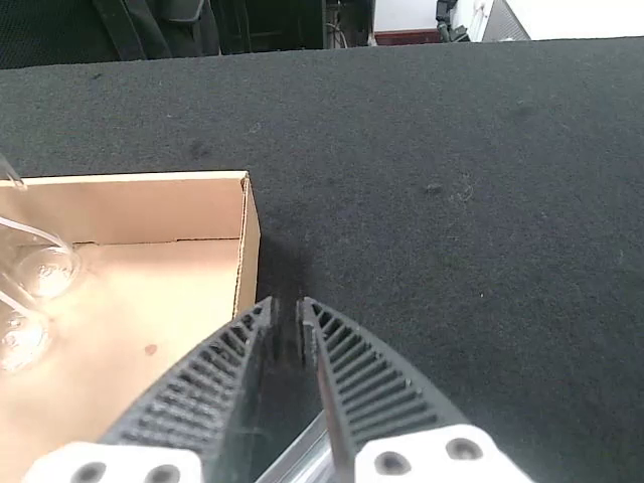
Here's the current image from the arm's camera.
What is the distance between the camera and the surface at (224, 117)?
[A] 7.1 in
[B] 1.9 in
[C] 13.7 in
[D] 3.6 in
[C]
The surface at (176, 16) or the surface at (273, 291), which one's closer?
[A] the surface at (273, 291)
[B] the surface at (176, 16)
[A]
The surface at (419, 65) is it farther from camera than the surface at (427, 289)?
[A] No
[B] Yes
[B]
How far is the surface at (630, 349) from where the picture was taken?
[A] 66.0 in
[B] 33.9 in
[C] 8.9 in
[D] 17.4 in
[C]
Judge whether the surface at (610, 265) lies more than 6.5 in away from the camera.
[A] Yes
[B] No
[A]
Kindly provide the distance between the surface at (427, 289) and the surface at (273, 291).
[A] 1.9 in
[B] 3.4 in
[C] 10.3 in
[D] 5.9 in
[B]
